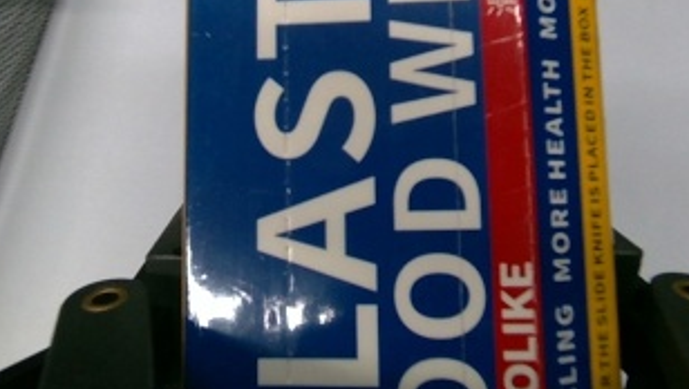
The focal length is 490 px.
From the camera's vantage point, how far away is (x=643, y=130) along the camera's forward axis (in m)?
0.279

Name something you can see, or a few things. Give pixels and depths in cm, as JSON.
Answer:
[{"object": "box", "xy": [383, 171], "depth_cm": 7.0}]

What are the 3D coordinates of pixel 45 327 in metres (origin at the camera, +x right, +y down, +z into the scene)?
(-0.171, 0.076, 0.275)

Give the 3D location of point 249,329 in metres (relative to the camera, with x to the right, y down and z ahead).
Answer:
(-0.014, 0.019, 0.070)

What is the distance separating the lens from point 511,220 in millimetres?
69

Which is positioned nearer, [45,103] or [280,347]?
[280,347]

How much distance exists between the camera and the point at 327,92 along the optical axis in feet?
0.231

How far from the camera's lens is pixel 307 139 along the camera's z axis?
7.1 cm

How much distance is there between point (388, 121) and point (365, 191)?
0.034 ft

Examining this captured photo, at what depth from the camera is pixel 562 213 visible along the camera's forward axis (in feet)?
0.226

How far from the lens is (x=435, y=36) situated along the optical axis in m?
0.069

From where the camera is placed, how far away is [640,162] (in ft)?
0.906

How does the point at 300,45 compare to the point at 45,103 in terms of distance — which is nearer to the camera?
the point at 300,45

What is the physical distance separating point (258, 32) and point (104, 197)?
258 mm

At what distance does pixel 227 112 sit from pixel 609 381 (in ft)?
0.216

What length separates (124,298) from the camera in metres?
0.069
